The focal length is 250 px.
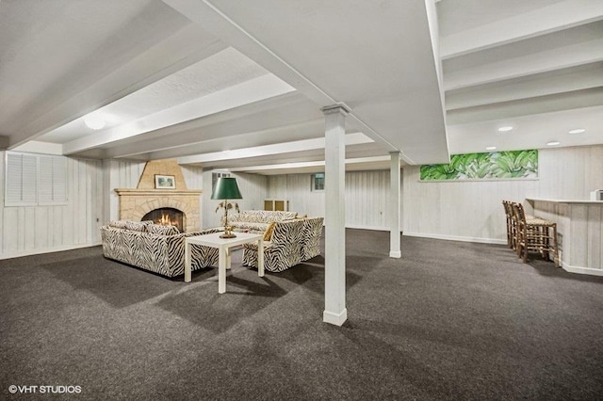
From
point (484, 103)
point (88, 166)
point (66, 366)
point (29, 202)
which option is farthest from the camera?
point (88, 166)

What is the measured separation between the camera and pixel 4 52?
1878 millimetres

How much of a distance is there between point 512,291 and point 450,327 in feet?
5.13

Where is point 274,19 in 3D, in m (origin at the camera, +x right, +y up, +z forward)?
(-0.13, 0.85, 1.16)

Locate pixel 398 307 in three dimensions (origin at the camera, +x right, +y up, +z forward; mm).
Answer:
(1058, -1172, 2732)

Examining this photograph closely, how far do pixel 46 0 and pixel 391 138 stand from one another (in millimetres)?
3637

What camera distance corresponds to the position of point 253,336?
84.4 inches

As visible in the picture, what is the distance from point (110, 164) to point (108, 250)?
2660mm

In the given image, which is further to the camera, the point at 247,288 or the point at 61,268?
the point at 61,268

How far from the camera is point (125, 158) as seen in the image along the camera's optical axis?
20.9ft

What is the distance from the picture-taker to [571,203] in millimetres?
3869

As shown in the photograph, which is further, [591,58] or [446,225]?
[446,225]

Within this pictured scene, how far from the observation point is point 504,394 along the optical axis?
1544mm

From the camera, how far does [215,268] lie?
13.5ft

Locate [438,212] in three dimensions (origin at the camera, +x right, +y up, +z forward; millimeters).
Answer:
(3905, -335, 7102)

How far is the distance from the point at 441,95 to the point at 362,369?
2256mm

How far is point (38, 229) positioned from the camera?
5.25 metres

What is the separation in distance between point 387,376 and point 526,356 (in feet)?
3.80

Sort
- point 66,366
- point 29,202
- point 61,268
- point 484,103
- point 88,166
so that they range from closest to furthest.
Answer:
1. point 66,366
2. point 484,103
3. point 61,268
4. point 29,202
5. point 88,166

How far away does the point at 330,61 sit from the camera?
5.06 feet

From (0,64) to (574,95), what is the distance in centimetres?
573

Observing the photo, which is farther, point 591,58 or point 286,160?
point 286,160

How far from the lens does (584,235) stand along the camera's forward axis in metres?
3.82
